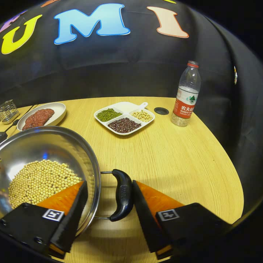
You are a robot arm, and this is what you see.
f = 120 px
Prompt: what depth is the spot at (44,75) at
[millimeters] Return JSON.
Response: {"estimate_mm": 415}

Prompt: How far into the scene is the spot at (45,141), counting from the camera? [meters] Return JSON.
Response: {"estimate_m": 0.21}

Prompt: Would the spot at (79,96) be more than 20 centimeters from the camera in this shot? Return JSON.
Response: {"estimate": true}

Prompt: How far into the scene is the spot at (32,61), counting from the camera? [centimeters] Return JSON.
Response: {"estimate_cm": 33}

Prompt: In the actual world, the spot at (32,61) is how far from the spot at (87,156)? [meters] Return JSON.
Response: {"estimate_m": 0.66}

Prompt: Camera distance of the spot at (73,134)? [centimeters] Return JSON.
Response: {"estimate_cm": 19}

